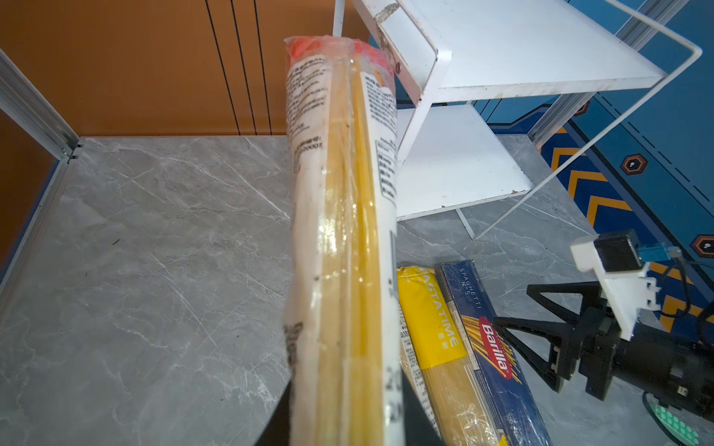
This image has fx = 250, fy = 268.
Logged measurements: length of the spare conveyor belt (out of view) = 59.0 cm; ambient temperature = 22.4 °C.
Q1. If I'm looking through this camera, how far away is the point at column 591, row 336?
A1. 0.240 m

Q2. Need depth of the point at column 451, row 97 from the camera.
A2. 0.191 m

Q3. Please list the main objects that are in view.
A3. Pasta packages, white rack, robotic gripper, grey marbled surface, coloured wall panels

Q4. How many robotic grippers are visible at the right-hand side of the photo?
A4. One gripper

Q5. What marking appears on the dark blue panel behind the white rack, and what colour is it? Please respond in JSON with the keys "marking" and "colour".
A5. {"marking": "chevrons", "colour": "yellow-orange"}

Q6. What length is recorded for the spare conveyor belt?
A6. 59.0 cm

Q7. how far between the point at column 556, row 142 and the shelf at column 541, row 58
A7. 0.680 m

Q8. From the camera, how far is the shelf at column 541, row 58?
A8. 0.228 m

